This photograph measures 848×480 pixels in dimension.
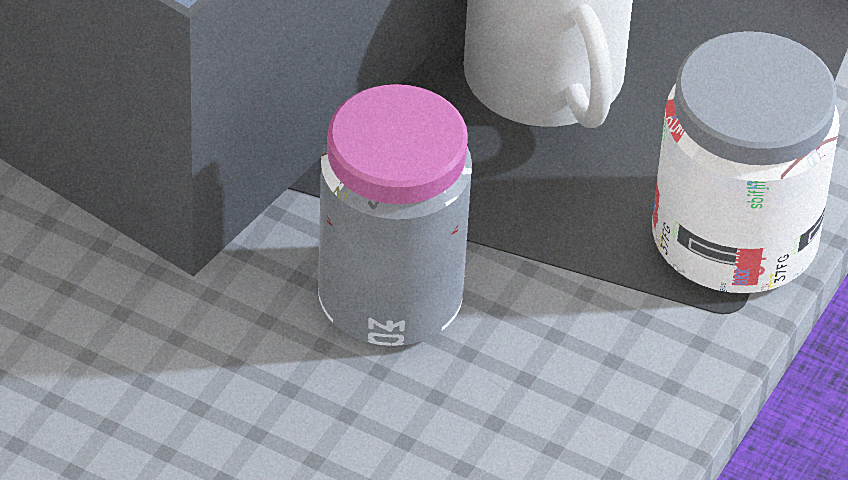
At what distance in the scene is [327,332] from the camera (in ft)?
5.757

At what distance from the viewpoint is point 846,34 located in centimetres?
189.1

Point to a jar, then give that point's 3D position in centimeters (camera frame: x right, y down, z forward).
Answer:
[394, 215], at (-1.3, -1.1, 167.8)

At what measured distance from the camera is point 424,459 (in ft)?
5.605

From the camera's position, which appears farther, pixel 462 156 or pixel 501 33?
pixel 501 33

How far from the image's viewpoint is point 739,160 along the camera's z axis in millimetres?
1708

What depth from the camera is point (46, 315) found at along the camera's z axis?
1755 mm

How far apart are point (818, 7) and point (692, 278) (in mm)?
199

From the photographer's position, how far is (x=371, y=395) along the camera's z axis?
173.1cm

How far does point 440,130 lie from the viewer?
66.39 inches

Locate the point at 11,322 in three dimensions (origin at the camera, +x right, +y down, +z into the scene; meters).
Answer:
(-0.188, 0.038, 1.752)

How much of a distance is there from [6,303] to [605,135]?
30.0cm

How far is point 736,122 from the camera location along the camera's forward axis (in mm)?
1708

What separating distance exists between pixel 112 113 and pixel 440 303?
17.1 centimetres

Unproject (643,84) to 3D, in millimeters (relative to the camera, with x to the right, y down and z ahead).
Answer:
(107, -75, 1864)

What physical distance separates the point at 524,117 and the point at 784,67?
0.522 ft

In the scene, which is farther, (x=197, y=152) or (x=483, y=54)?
(x=483, y=54)
